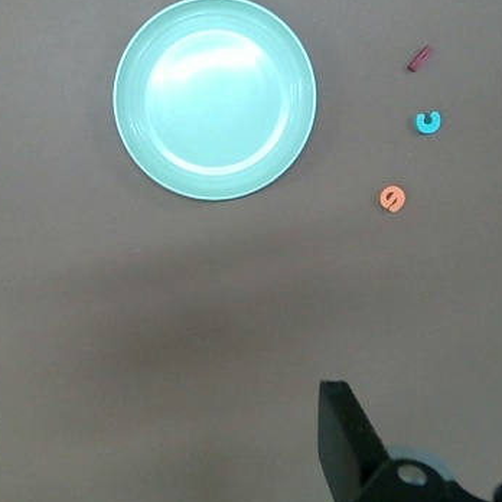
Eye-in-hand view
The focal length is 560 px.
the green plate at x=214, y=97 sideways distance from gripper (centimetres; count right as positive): 3.3
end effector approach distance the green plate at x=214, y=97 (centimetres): 40.8
